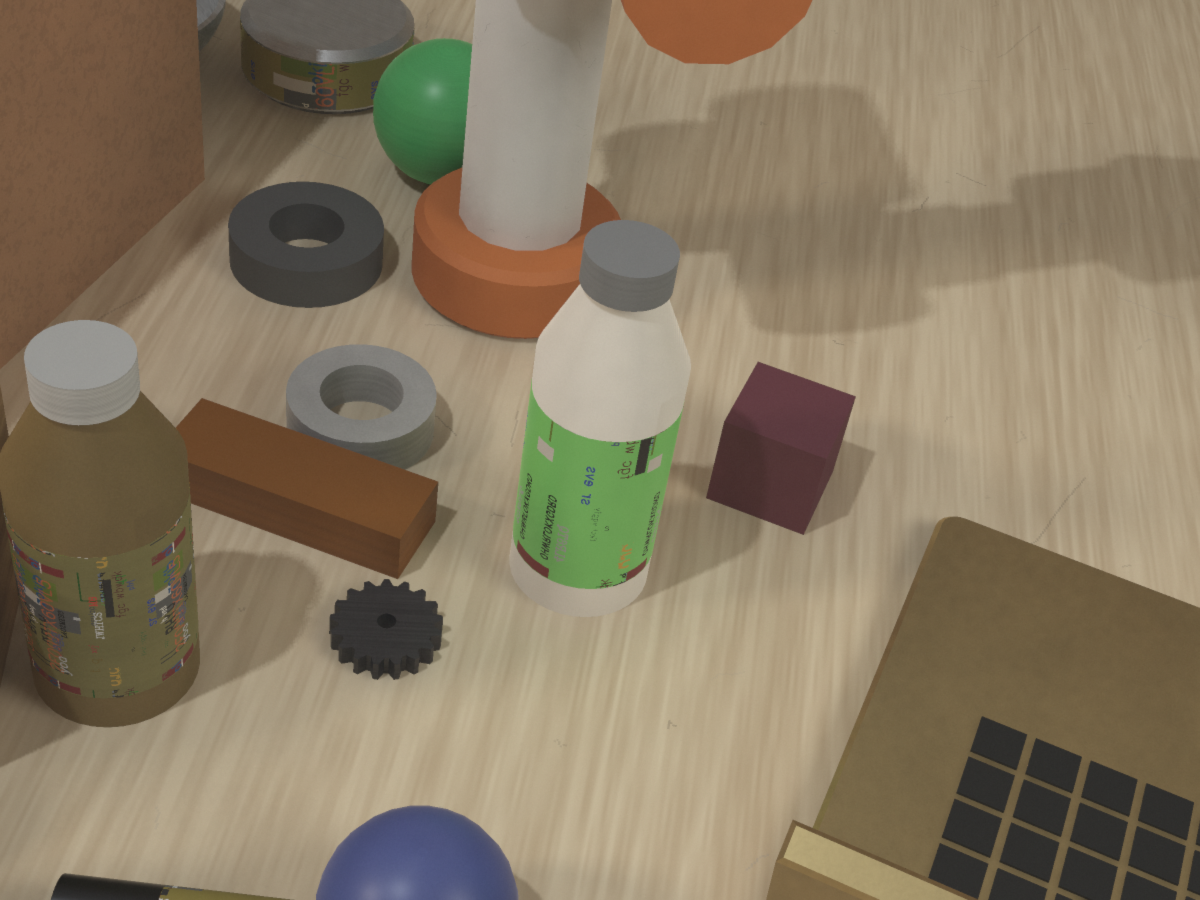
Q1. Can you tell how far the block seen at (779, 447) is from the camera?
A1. The block seen at (779, 447) sits 0.605 metres from the camera.

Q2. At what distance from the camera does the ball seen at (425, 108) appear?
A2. The picture puts the ball seen at (425, 108) at a depth of 0.720 metres.

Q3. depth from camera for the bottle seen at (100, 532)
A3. The distance from the camera to the bottle seen at (100, 532) is 0.464 metres.

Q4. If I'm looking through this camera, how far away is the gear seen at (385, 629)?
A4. Along the camera's viewing axis, the gear seen at (385, 629) is 0.557 metres out.

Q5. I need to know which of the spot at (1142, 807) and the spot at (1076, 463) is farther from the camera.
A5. Of the pair the spot at (1142, 807) and the spot at (1076, 463), the one farther out is the spot at (1076, 463).

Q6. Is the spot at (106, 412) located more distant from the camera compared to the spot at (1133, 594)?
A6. Nope

